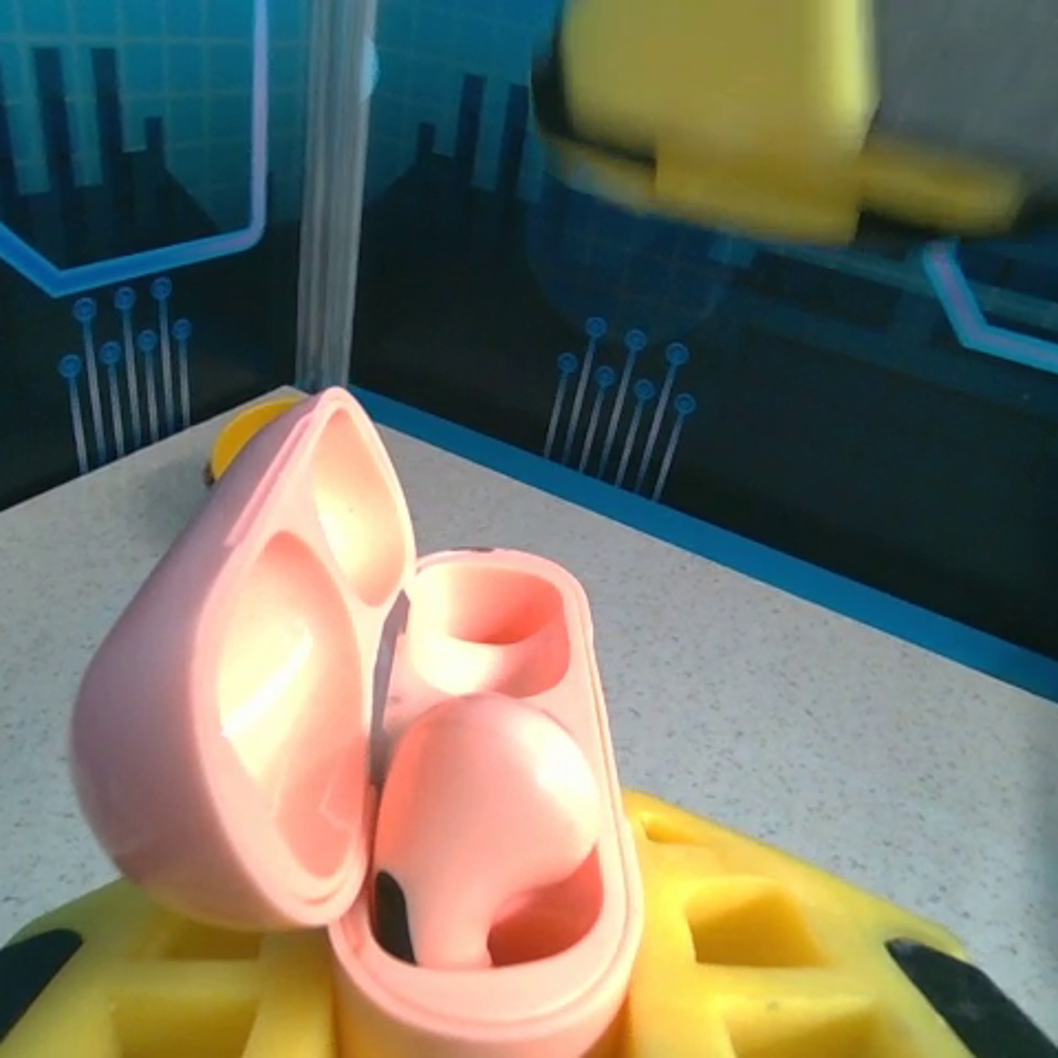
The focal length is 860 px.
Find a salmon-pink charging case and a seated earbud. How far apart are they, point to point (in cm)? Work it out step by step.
Salmon-pink charging case: at (239, 699), depth ≈ 5.4 cm
Seated earbud: at (490, 803), depth ≈ 5.3 cm
Difference in the image plane ≈ 1.7 cm
Depth difference = 5.4 − 5.3 = 0.1 cm
Total distance = √(difference in the image plane² + depth difference²) = √(1.7² + 0.1²) = 1.7 cm
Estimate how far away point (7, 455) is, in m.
0.613
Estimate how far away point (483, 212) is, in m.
0.736
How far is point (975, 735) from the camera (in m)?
0.553
